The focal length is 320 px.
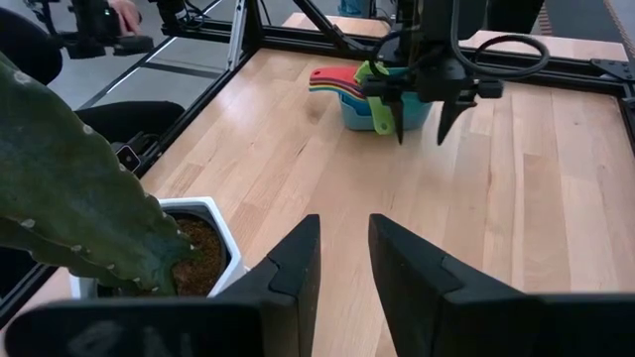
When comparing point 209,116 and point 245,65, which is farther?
point 245,65

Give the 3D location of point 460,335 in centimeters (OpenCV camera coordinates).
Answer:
(2.4, 2.6, 5.2)

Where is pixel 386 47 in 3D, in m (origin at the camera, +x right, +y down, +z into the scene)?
(0.146, -0.270, 0.662)

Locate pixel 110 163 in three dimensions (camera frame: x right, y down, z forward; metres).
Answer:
(-0.108, -0.007, 0.165)

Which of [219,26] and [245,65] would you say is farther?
[219,26]

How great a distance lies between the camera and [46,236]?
0.144 m

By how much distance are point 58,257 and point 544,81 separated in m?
0.737

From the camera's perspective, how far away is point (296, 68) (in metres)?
0.693

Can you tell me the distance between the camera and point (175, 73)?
226.4 centimetres

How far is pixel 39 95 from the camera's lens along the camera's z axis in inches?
4.85

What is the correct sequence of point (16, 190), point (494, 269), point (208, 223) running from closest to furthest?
point (16, 190) < point (208, 223) < point (494, 269)

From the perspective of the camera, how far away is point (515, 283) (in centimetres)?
36.3

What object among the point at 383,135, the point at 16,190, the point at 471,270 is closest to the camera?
the point at 471,270

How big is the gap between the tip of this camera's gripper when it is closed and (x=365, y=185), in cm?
36.7

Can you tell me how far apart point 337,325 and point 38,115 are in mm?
322

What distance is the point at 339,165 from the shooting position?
501 mm

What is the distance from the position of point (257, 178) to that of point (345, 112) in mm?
180

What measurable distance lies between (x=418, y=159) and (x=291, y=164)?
0.201 m

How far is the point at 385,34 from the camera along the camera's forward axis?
75.0 cm

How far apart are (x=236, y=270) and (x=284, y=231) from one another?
6.78 inches

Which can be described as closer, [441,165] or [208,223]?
[208,223]

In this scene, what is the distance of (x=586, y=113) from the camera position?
1.753ft

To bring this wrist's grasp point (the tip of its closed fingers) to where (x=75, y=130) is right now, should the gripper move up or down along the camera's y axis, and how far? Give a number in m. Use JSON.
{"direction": "up", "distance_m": 0.039}

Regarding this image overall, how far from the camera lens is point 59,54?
0.923 m

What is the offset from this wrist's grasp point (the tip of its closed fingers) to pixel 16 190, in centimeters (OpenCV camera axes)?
(-13.3, -1.2, 1.9)

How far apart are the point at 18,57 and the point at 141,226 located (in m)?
1.008

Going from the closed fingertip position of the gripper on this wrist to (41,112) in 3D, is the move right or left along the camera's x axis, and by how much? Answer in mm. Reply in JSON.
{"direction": "left", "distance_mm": 122}
